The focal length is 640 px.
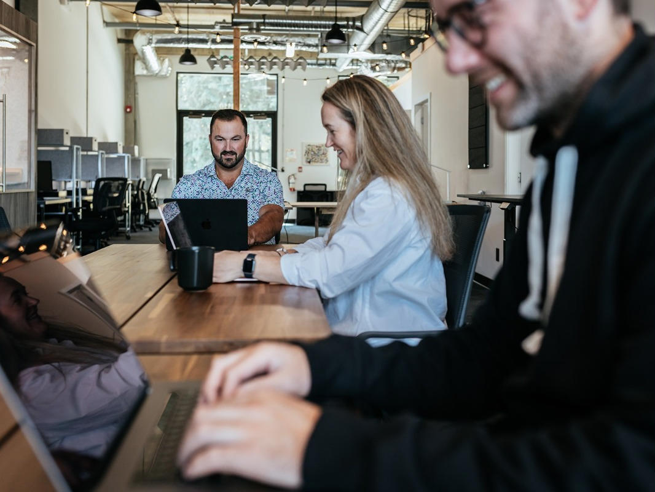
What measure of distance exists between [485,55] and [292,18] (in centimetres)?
1130

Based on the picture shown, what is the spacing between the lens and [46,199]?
764 cm

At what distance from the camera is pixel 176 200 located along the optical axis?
2.10m

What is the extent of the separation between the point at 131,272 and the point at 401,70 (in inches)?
502

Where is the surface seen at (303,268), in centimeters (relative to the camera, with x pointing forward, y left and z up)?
(174, 6, -6)

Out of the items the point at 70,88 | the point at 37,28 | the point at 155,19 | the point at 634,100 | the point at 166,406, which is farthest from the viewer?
the point at 155,19

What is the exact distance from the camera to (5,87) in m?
6.19

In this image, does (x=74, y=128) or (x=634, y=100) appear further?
(x=74, y=128)

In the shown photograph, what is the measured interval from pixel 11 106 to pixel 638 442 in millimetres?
6849

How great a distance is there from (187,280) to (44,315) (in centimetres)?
80

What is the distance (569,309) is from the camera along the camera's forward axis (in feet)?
2.17

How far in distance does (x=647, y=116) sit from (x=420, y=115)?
10184mm

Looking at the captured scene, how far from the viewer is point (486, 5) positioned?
68cm

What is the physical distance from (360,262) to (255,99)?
48.8ft

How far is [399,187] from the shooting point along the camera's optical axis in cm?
181

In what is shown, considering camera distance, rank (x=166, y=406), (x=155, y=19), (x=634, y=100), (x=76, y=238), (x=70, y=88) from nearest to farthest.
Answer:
(x=634, y=100) < (x=166, y=406) < (x=76, y=238) < (x=70, y=88) < (x=155, y=19)

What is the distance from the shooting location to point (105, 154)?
12000mm

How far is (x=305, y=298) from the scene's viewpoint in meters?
1.58

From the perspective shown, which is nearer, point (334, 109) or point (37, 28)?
point (334, 109)

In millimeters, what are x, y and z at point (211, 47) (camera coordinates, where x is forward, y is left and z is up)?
(13227, 2382, 4088)

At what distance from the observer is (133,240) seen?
11.1 m

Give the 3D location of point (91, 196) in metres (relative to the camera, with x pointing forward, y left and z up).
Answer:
(10.63, 3.91, 0.82)

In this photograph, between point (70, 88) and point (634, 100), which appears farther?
point (70, 88)
